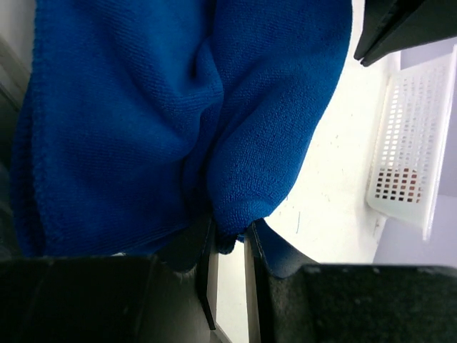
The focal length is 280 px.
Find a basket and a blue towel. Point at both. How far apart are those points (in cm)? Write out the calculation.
Basket: pixel (407, 166), depth ≈ 48.9 cm
Blue towel: pixel (170, 111), depth ≈ 13.1 cm
Offset across the image ≈ 33.4 cm
Depth offset = 48.9 − 13.1 = 35.8 cm
Straight-line distance = √(offset across the image² + depth offset²) = √(33.4² + 35.8²) = 49.0 cm
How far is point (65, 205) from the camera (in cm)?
10.8
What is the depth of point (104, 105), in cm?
11.4
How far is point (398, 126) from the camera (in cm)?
52.6
